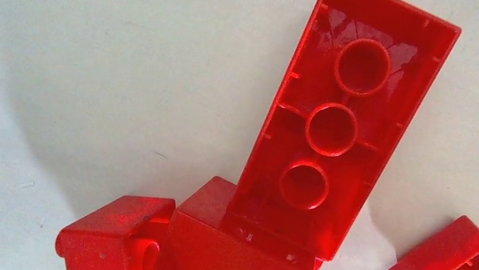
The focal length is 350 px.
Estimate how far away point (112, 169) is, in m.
0.121
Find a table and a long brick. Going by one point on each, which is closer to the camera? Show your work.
Table: at (107, 77), depth ≈ 11.2 cm
Long brick: at (353, 121), depth ≈ 8.4 cm
Depths: 8.4 < 11.2
Closer: long brick
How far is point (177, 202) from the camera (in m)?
0.121
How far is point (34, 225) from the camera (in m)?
0.132
